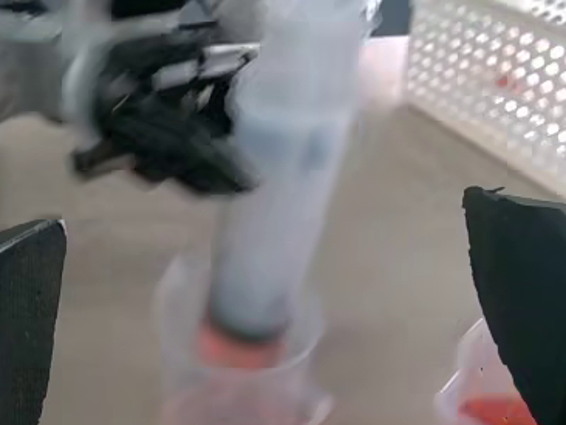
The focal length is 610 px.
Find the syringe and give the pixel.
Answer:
(280, 166)

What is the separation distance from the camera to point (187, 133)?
24.9cm

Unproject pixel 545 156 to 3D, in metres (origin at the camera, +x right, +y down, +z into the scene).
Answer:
(0.206, -0.044, 0.505)

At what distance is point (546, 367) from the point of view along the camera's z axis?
0.08 m

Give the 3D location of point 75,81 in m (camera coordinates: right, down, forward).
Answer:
(-0.094, -0.059, 0.264)

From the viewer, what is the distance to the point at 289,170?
9.38 inches

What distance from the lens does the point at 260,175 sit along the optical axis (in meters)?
0.24

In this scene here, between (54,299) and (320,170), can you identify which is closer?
(54,299)

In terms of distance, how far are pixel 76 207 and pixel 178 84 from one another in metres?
0.20

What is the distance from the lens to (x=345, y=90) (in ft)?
0.75

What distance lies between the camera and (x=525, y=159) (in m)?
0.52

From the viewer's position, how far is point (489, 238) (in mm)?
98

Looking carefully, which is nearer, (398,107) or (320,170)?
(320,170)

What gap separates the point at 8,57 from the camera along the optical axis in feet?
1.00

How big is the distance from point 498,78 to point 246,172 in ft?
1.19

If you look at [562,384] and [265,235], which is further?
[265,235]

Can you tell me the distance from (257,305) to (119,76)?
0.12 m

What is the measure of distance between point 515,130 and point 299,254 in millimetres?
328

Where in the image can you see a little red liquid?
(234, 351)
